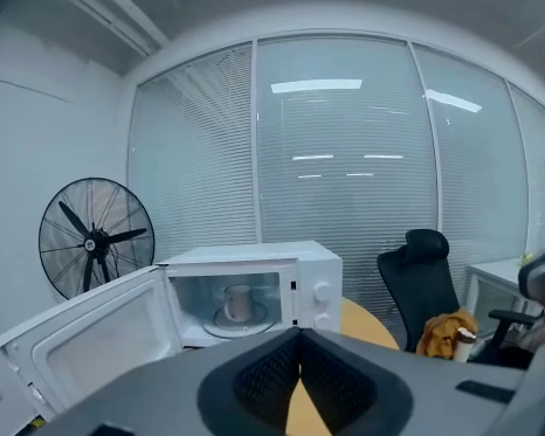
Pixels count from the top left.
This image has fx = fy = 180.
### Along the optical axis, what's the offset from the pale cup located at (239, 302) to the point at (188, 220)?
64.4cm behind.

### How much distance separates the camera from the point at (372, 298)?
Looks like 88.7cm.

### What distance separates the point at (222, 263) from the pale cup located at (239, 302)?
Straight line: 14.7cm.

